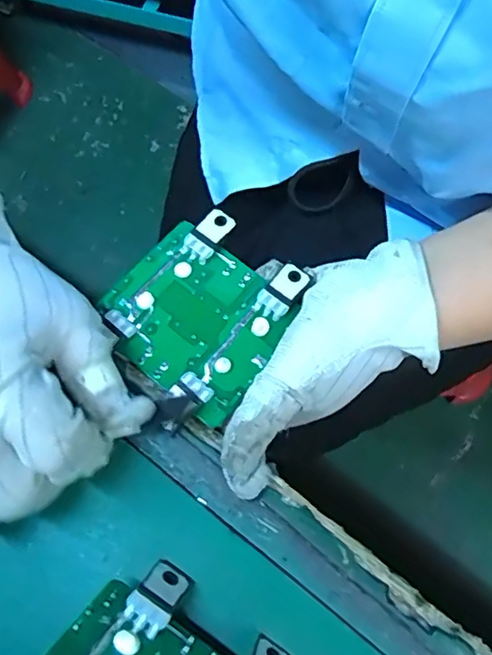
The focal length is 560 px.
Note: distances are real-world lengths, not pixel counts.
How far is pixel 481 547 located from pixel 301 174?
0.846 meters

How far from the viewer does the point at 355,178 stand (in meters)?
0.366

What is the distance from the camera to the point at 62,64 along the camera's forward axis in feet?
3.964

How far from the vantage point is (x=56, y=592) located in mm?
230

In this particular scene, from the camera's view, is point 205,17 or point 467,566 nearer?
point 205,17

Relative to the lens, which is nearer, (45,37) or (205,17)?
(205,17)

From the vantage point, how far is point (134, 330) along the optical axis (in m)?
0.264

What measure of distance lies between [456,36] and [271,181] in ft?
0.721

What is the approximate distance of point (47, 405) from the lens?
196 mm

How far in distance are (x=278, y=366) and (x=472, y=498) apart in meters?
0.916

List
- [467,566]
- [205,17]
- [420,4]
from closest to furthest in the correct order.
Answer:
1. [420,4]
2. [205,17]
3. [467,566]

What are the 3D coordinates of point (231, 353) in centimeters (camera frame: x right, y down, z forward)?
(-0.7, 1.2, 26.5)

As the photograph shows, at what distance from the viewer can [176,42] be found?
4.021ft

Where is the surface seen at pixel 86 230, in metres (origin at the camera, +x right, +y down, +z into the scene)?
(-0.312, -0.192, 1.105)

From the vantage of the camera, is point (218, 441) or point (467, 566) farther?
point (467, 566)

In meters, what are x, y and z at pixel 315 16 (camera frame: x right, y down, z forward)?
(0.031, -0.137, 0.240)

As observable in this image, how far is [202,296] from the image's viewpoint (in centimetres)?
27.5

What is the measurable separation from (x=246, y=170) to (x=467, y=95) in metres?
0.224

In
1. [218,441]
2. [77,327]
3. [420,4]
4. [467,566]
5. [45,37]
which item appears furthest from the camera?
[45,37]

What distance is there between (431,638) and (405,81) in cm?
22.0

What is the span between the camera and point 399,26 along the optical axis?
0.664ft

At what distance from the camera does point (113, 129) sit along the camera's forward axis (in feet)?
3.880

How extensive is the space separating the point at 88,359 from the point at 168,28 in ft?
3.889
